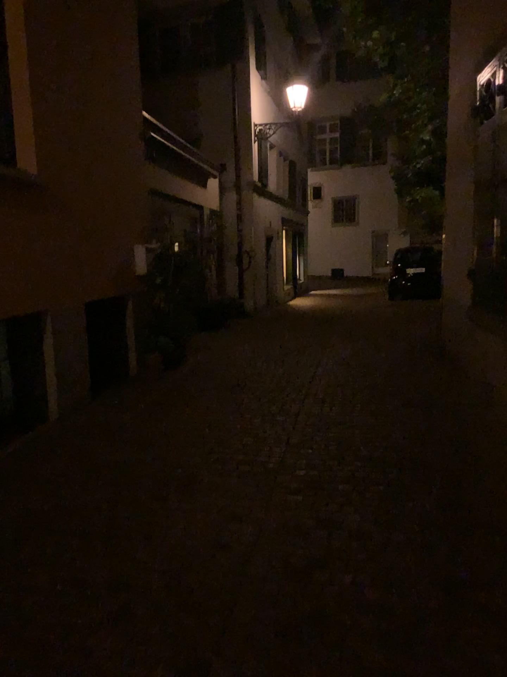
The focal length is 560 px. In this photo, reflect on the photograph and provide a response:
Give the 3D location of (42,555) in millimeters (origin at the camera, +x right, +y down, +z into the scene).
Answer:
(-1035, 1103, 2764)

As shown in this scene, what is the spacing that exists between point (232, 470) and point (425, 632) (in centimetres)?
183

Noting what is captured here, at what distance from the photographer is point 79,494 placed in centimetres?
342

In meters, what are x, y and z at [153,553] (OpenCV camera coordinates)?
(-0.49, 1.10, 2.78)

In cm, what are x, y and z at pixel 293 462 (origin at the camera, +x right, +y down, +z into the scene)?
(28, 92, 392)

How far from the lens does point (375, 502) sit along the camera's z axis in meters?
3.27

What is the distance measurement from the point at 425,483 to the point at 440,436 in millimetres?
941

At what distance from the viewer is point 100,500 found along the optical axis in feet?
11.0

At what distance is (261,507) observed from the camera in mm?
3254

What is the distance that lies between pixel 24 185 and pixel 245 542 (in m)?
3.16

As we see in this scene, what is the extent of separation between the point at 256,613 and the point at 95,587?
0.74 metres

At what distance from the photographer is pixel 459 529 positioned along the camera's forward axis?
2.92m

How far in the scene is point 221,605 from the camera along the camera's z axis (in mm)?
2385

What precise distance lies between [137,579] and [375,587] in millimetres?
1070

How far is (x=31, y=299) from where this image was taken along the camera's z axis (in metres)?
4.50

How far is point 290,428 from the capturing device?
4.68 meters

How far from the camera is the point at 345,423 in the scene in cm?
477
